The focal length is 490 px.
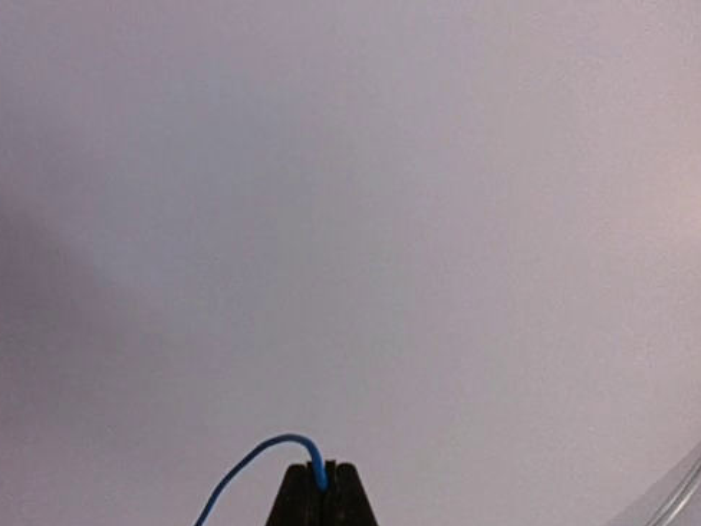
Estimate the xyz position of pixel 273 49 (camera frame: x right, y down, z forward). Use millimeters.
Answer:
(-32, -91, 194)

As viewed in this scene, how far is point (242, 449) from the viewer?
265 millimetres

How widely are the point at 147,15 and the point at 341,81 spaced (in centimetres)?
9.1

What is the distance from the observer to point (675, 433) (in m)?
0.57

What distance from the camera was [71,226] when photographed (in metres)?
0.19

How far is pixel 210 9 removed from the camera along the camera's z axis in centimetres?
17.7

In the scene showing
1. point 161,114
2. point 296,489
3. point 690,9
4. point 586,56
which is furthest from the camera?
point 690,9

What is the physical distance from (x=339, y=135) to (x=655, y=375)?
0.45 m

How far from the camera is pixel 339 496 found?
0.08 metres

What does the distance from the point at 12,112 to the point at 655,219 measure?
0.43 metres

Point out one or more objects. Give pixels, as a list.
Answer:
- blue cable (249, 459)

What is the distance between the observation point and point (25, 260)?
182 mm

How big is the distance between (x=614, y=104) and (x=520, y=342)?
175 mm

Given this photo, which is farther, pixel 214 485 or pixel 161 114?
pixel 214 485

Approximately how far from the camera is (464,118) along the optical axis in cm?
24.4

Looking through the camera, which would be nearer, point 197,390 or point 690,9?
point 197,390

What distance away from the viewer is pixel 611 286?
0.35m

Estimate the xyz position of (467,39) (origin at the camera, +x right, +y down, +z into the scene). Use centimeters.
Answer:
(6.1, -11.3, 22.7)
